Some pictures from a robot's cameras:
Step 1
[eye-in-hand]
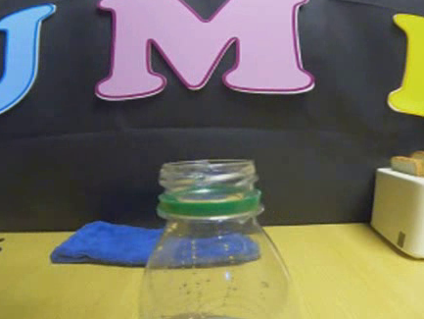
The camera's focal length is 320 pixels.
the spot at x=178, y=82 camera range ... 22 in
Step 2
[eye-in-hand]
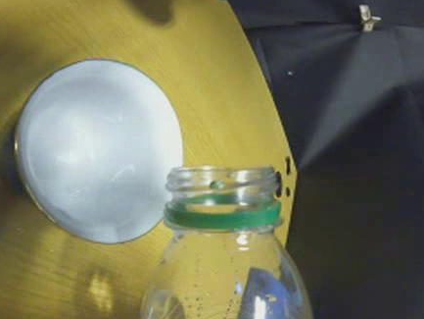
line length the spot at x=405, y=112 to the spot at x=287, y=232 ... 14 in
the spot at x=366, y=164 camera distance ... 20 in
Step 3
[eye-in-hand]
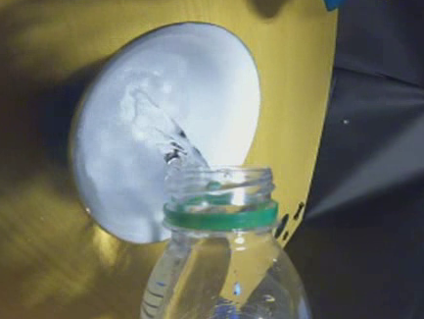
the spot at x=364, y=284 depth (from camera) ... 17 in
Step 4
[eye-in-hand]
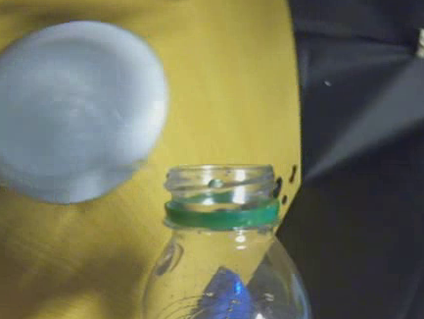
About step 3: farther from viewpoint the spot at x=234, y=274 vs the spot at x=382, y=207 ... the spot at x=382, y=207
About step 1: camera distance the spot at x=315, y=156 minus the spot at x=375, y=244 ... 4 in
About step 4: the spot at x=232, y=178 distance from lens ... 3 in
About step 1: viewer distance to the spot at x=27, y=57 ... 21 in
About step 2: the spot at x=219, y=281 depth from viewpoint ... 3 in
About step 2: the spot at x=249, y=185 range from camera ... 3 in
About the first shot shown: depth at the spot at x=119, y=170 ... 24 in
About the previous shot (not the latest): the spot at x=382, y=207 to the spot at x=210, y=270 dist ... 20 in
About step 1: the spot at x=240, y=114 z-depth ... 23 in
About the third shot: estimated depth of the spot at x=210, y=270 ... 3 in
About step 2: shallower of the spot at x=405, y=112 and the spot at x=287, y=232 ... the spot at x=405, y=112
